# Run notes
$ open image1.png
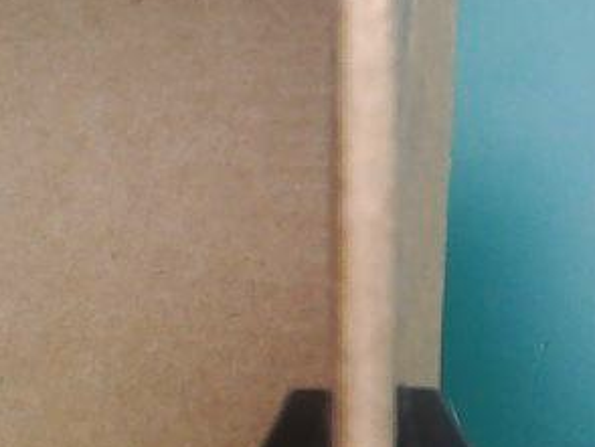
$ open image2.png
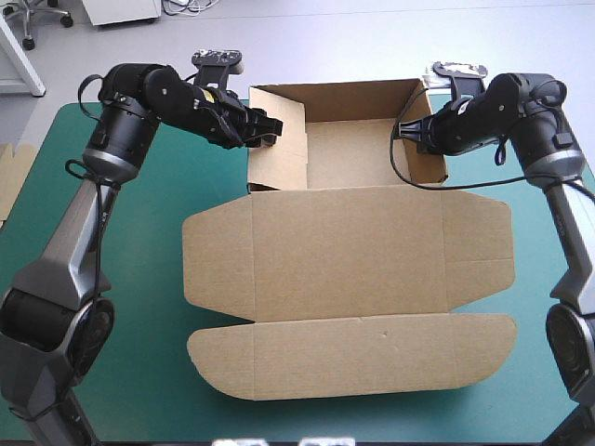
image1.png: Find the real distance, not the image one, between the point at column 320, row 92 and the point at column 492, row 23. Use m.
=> 0.183
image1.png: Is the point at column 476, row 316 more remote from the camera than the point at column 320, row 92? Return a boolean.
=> true
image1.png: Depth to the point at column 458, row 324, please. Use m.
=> 0.327
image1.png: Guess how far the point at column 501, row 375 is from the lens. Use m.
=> 0.320
